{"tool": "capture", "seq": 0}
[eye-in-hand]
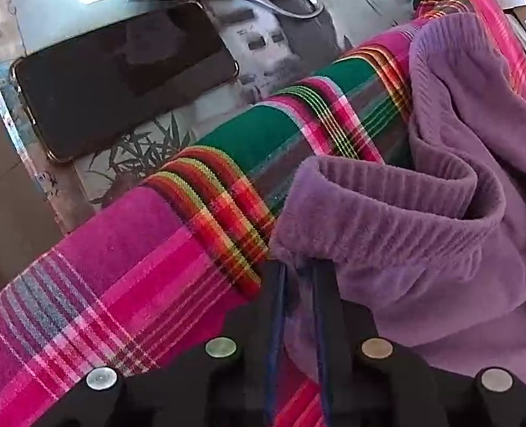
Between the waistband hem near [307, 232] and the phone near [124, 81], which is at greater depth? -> The phone
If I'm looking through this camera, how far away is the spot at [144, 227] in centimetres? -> 12.4 cm
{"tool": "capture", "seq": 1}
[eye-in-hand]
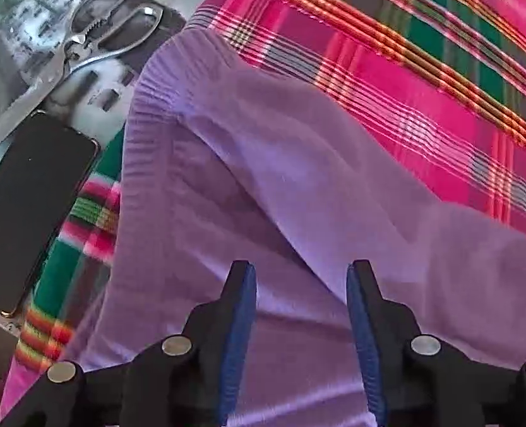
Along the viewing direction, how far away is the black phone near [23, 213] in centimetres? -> 27.4 cm
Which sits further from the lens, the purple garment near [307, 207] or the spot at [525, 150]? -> The spot at [525, 150]
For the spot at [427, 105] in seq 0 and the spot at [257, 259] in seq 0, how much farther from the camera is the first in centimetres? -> 6.5 cm
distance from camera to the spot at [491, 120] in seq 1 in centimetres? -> 28.0 cm
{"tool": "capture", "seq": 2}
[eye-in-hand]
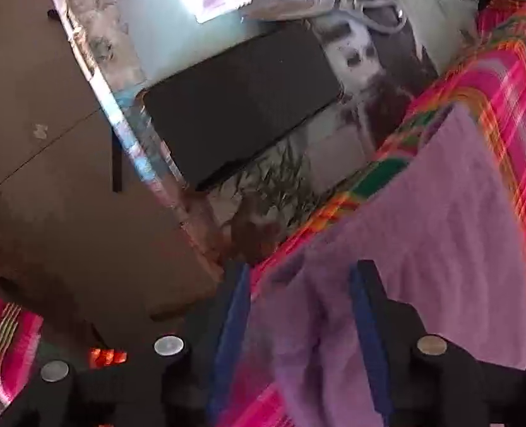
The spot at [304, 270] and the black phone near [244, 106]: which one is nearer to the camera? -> The spot at [304, 270]
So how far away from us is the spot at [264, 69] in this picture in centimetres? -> 26.9 cm
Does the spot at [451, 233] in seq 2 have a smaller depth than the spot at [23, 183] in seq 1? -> Yes
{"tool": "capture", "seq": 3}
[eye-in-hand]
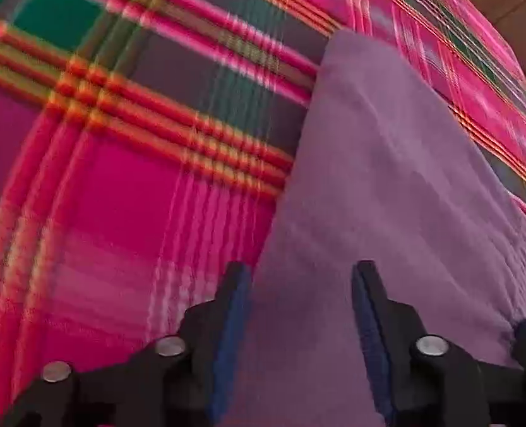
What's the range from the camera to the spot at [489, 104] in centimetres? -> 37.8 cm
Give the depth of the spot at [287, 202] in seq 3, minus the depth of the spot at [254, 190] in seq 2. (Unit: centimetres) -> -11.9 cm
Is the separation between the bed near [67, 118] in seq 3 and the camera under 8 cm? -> No
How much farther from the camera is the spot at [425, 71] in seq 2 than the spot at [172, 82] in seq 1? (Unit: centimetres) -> 22.4 cm
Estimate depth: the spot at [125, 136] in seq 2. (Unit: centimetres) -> 23.1 cm
